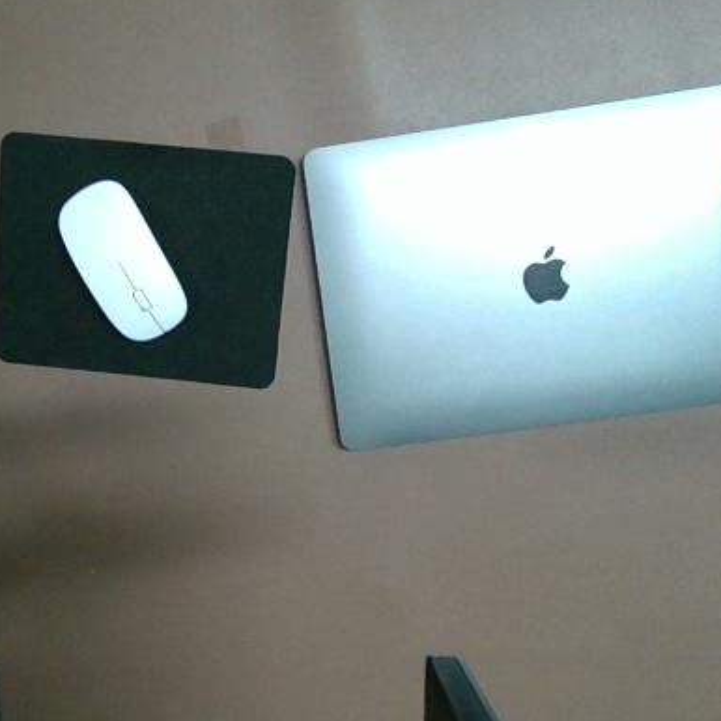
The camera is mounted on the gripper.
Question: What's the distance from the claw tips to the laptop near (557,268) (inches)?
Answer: 16.5

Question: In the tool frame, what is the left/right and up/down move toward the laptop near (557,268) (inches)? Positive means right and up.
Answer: 8.3, 4.9

